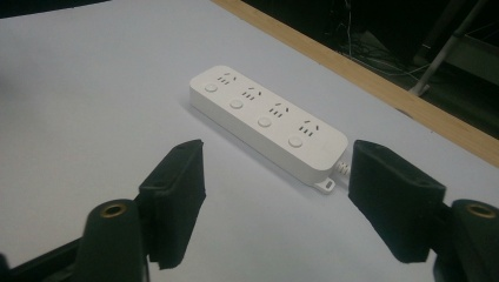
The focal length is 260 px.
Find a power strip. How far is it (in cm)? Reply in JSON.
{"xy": [292, 138], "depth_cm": 27.5}
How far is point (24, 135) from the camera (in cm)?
27.8
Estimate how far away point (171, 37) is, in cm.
45.2
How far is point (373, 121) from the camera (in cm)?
35.6
